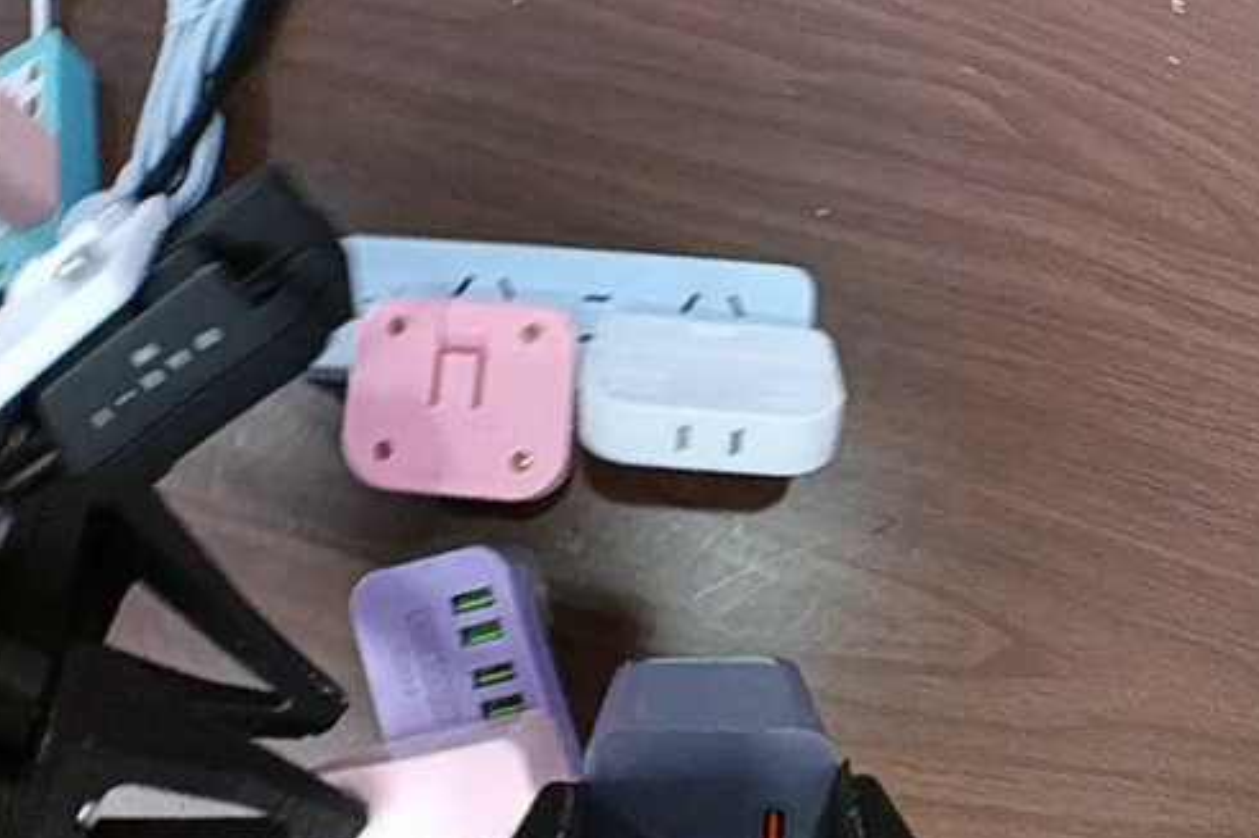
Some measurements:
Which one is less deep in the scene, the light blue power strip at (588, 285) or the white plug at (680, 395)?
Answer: The white plug is closer to the camera.
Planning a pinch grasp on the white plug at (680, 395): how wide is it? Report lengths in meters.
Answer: I'd say 0.064 meters.
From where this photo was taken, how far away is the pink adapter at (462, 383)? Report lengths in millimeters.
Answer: 236 millimeters from the camera.
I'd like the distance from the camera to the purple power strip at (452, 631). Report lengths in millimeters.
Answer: 230 millimeters from the camera.
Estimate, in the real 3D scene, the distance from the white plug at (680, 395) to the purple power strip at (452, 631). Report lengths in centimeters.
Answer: Looks like 9.6 centimeters.
